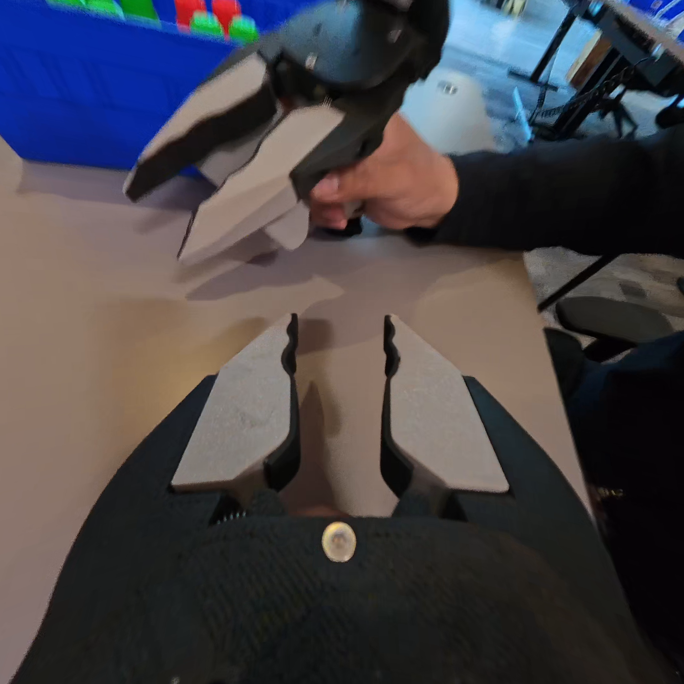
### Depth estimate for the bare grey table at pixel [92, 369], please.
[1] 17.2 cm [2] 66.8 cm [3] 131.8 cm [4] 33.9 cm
[1]

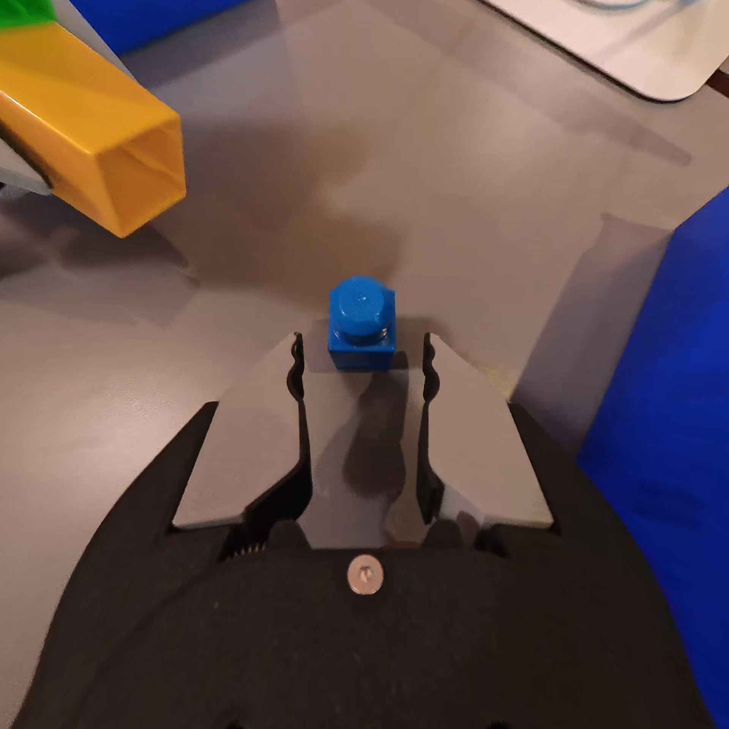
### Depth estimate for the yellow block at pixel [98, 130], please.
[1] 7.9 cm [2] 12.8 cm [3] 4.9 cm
[1]

